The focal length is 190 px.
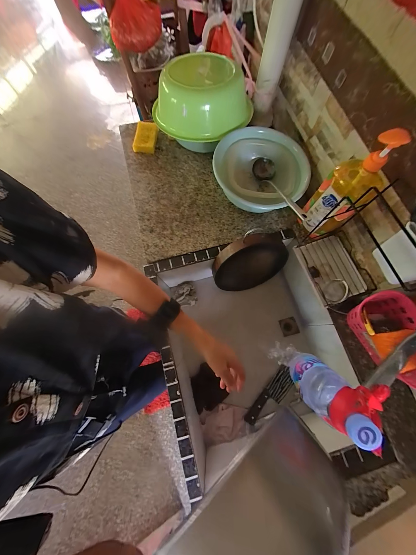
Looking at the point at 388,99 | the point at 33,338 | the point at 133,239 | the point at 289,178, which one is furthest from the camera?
the point at 133,239

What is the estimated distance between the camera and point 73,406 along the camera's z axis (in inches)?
8.35

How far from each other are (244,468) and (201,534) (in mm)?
84

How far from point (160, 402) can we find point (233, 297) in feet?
2.512

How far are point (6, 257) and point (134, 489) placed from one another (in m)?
1.363

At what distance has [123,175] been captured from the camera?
145.0cm

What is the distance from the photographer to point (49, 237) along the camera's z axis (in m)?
0.198

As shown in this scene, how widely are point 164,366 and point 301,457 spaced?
34.3 cm

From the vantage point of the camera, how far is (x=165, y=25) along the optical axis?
3.269ft

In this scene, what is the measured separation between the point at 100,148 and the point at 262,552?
7.087ft

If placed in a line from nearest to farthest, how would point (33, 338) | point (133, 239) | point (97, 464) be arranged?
1. point (33, 338)
2. point (97, 464)
3. point (133, 239)

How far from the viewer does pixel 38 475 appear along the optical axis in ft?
0.613

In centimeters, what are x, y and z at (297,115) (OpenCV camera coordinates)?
(28.7, -51.9, 60.0)

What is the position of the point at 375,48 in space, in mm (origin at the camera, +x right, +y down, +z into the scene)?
(313, -428, 351)

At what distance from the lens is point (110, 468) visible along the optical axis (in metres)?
0.970

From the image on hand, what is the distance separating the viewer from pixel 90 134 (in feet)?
5.045

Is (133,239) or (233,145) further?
(133,239)

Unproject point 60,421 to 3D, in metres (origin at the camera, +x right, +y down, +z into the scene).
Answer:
(-0.154, 0.150, 0.196)

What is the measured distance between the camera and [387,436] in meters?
0.455

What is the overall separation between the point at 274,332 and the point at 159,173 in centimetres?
74.8

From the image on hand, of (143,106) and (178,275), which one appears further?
(143,106)

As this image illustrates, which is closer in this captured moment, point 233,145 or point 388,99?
point 388,99

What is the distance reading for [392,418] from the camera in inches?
18.06
